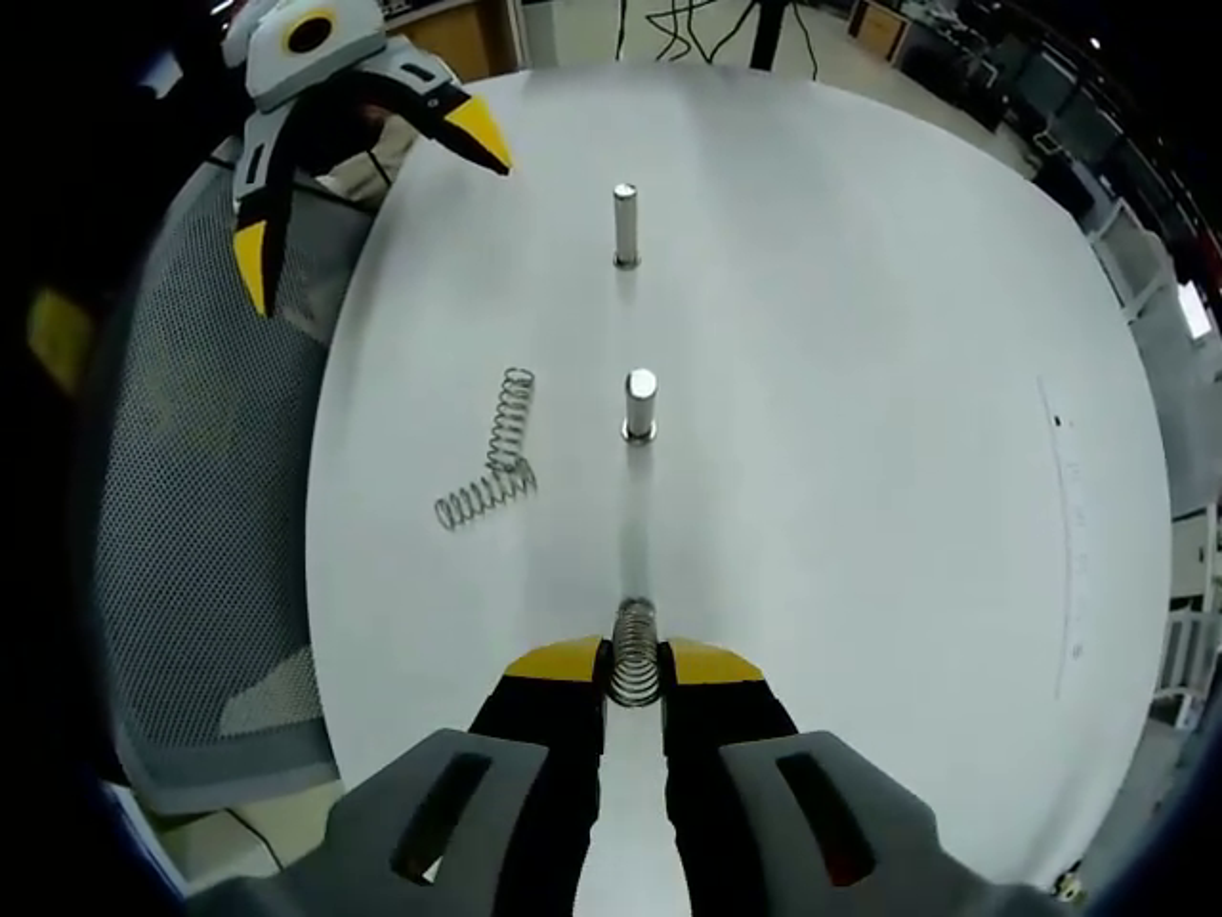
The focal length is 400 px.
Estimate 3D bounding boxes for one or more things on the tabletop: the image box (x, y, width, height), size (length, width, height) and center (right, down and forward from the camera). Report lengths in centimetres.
silver metal peg: [613, 183, 27, 86]; [1.3, 1.0, 5.9]; [0.7, -12.5, 19.8] cm
silver metal peg: [621, 369, 38, 76]; [1.3, 1.3, 5.9]; [1.3, -1.8, 17.2] cm

